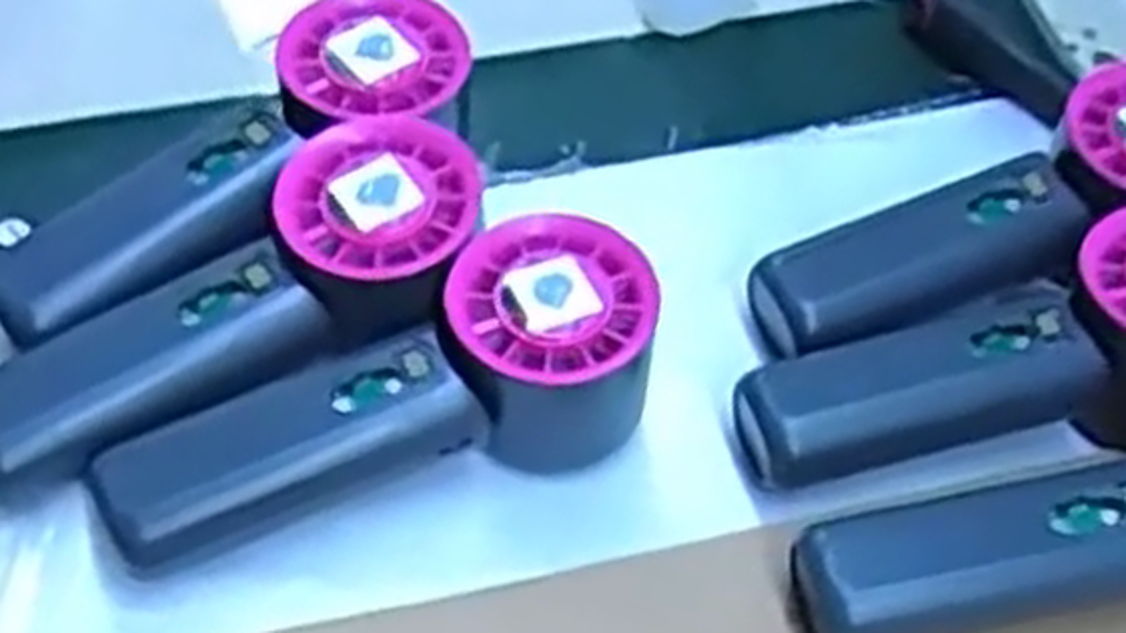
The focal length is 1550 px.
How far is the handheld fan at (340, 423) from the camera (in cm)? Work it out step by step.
Endpoints: (120, 557), (661, 290)
Actual size ≈ 16.4 cm
Size in pixels = √((661 − 120)² + (557 − 290)²) = 603 px
Distance = focal length × actual size ÷ size in pixels = 1550 × 16.4 ÷ 603 = 42.2 cm
